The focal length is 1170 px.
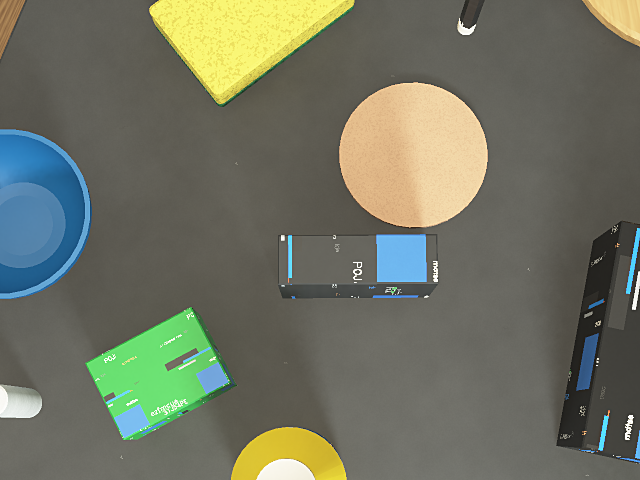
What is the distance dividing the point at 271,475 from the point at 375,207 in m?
0.213

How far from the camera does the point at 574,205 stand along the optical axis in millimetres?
719

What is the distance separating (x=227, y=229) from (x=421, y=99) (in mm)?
145

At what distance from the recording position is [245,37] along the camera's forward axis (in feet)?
2.316

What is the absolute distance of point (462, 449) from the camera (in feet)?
2.285

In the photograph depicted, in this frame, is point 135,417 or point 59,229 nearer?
point 135,417

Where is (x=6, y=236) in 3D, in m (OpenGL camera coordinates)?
(-0.192, 0.002, -0.715)

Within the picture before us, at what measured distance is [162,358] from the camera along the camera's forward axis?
65.6cm

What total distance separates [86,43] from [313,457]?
0.314 meters

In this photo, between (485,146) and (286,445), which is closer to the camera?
(286,445)

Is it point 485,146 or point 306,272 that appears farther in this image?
point 485,146

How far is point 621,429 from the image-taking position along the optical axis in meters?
0.626

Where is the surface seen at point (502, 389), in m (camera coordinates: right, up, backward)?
(0.110, -0.090, -0.702)

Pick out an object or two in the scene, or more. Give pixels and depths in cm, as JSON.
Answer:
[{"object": "coaster", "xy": [413, 155], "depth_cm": 72.1}]

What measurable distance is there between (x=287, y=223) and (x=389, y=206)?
6.3 cm

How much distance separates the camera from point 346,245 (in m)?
0.645

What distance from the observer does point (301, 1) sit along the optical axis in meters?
0.709

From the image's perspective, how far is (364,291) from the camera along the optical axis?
677 millimetres
